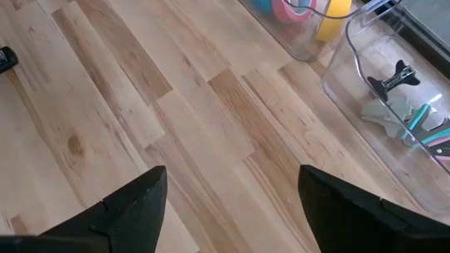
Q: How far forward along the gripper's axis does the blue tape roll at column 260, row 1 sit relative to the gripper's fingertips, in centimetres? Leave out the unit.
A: 33.5
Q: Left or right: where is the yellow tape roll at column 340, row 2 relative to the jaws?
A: right
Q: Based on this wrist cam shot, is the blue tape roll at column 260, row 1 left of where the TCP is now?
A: no
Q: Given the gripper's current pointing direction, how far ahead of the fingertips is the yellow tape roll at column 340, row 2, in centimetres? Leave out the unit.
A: 28.2
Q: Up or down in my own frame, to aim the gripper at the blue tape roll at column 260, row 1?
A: up
